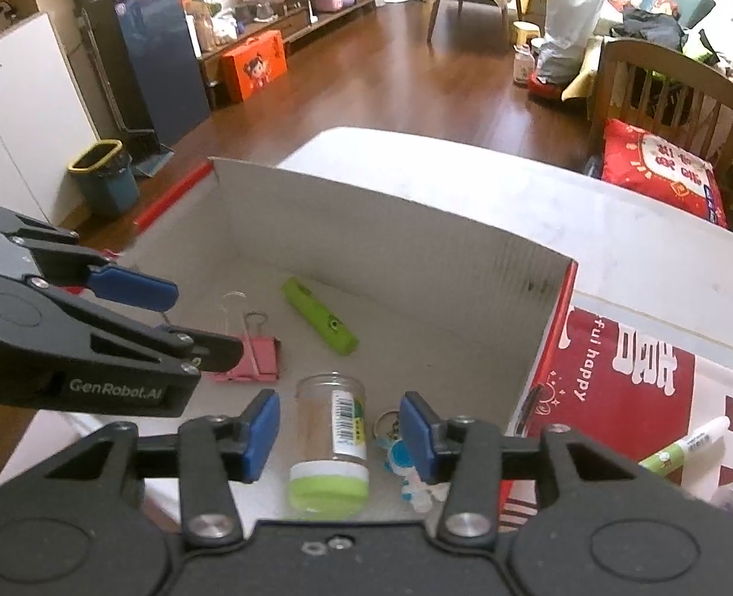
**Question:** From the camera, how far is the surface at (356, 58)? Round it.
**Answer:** 263 centimeters

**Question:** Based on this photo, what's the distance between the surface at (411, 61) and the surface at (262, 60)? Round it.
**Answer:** 97 centimeters

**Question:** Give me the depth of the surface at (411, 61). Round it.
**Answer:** 255 centimeters

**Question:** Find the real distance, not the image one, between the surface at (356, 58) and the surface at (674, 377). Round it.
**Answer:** 290 centimeters

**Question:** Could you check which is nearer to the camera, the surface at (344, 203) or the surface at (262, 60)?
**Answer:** The surface at (344, 203)

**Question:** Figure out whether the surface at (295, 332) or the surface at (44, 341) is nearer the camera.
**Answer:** The surface at (44, 341)

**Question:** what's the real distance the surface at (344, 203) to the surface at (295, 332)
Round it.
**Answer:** 11 centimeters

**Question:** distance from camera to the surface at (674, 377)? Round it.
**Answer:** 28 centimeters

